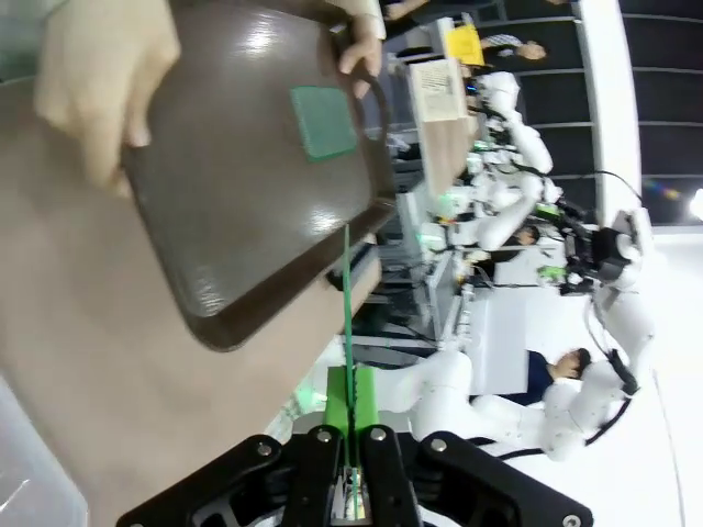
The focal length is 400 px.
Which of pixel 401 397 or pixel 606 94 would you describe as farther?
pixel 606 94

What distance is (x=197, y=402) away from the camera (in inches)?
19.94

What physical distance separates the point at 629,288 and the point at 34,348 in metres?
0.84

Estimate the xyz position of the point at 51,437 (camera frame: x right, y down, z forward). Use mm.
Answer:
(-317, 178, 303)

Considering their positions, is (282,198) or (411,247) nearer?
(282,198)

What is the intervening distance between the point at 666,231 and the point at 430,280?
4.80 meters

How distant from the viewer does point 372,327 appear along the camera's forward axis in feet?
8.60

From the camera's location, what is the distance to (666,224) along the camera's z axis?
449.7 cm

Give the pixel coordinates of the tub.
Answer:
[28,472]

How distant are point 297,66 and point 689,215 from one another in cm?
633.9

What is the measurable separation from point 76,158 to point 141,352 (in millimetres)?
241

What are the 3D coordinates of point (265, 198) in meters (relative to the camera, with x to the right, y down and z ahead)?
(-0.079, -0.064, 0.350)

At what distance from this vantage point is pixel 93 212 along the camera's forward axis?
0.37 metres

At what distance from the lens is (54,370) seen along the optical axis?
1.049ft

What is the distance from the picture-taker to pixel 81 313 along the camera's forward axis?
35.8cm

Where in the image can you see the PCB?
(348, 320)

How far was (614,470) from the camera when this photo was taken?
2.08 m

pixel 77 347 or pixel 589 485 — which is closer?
pixel 77 347

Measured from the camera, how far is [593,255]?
532 millimetres
